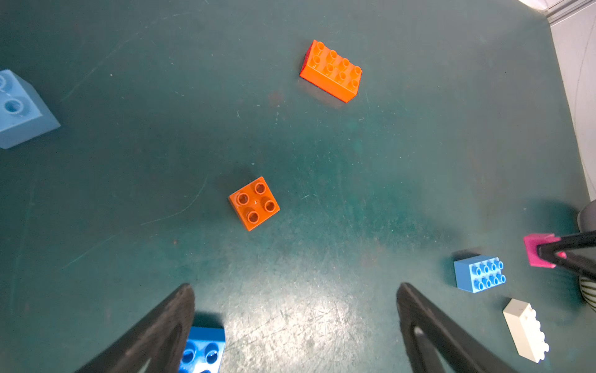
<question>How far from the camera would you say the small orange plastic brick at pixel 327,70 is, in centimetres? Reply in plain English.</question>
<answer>I'd say 21.3 centimeters.</answer>
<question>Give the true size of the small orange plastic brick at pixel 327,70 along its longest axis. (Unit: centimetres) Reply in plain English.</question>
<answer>It measures roughly 6.4 centimeters.</answer>
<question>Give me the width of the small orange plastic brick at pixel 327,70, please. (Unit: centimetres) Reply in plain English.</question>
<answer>About 3.9 centimeters across.</answer>
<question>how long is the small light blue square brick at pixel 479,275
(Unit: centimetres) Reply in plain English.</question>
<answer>About 6.5 centimeters.</answer>
